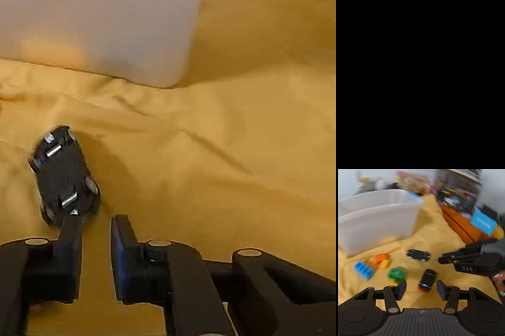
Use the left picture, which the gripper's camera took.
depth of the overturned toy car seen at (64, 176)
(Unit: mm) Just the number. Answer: 195
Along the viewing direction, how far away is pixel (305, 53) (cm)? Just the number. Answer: 30.4
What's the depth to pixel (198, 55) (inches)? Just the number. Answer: 11.8
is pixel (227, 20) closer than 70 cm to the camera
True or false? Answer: true
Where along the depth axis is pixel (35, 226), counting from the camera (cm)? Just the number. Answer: 19.9
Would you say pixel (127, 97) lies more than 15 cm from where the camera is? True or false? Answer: true
